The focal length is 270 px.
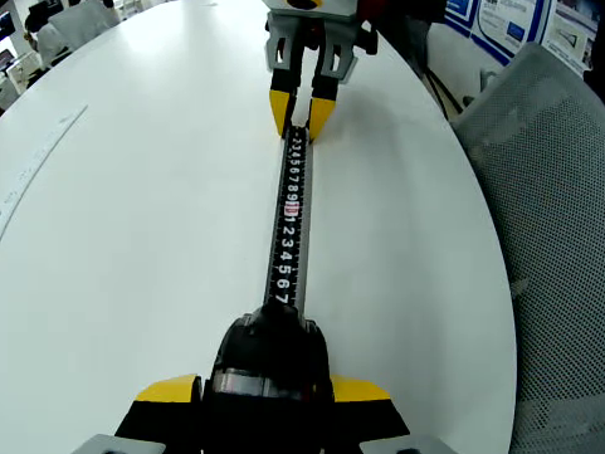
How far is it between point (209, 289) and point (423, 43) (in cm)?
308.3

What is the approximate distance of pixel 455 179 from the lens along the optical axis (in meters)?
0.254

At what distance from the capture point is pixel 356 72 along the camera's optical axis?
1.222 feet

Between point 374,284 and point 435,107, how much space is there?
0.309 meters

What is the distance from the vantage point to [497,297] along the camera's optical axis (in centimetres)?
18.3

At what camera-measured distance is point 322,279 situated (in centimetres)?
18.3

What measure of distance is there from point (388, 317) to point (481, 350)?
8.9cm

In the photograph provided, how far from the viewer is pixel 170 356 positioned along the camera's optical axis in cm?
14.4

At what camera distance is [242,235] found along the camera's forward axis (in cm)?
19.8

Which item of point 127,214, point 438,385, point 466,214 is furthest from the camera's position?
point 466,214

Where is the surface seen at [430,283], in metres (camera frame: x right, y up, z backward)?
(0.100, -0.041, -0.187)

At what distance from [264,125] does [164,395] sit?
265mm

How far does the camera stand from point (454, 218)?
22.4cm

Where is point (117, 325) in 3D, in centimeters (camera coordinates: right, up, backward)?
(-13.3, -6.9, -15.0)

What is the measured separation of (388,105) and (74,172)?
40.8 cm

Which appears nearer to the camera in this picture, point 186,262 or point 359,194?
point 186,262

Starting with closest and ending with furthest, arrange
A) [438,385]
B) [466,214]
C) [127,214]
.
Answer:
[438,385] < [127,214] < [466,214]

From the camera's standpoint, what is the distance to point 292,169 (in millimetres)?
235

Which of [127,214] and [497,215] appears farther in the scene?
[497,215]

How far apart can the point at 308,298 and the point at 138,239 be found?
0.144 m

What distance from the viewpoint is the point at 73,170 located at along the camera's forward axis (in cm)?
23.3

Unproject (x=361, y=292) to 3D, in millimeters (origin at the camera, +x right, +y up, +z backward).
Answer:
(42, -45, -180)
